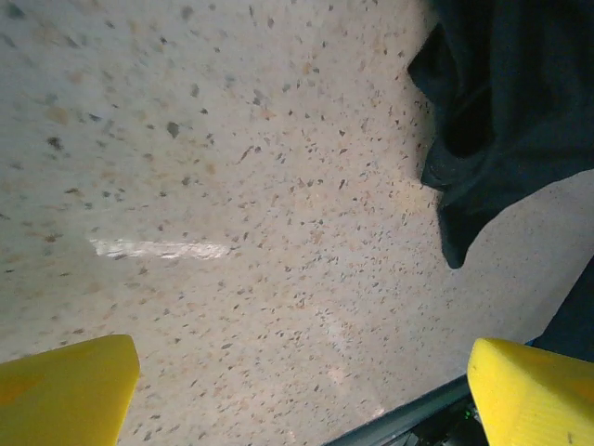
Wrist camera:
distance from camera to pixel (380, 212): 17 cm
pixel (282, 304) / pixel (322, 399) distance: 10 cm
pixel (282, 304) depth estimate: 16 cm
camera-to-pixel (88, 277) distance: 10 cm
